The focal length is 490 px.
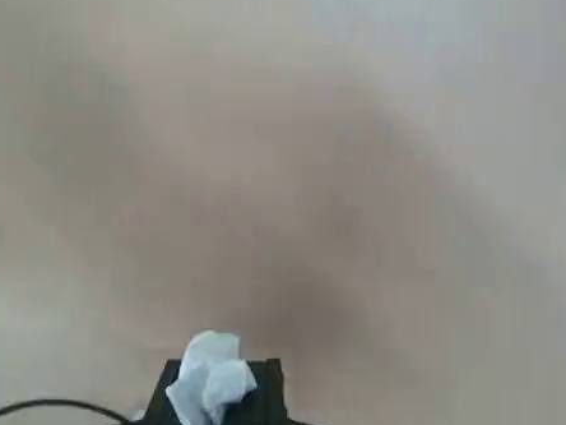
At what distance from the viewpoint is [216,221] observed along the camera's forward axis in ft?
1.171

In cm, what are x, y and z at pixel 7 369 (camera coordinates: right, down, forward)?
(-25.7, 14.6, 43.7)

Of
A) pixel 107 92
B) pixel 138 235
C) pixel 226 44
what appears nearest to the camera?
pixel 226 44

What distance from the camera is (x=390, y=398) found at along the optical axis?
1.243 feet

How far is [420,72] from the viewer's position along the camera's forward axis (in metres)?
0.304

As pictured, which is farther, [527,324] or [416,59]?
[527,324]

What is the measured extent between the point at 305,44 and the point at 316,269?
0.153 meters

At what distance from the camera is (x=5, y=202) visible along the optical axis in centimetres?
38.2

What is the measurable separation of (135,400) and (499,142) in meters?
0.353

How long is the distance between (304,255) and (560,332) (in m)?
0.181

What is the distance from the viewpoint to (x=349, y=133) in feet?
1.058

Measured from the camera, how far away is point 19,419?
17.88 inches

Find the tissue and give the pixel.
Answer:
(210, 393)

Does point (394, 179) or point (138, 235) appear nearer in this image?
point (394, 179)

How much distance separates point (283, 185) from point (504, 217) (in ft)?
0.472

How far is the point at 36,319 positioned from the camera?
1.355 feet

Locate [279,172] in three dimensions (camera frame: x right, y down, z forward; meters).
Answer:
(-0.003, -0.027, 0.338)

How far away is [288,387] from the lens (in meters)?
0.392
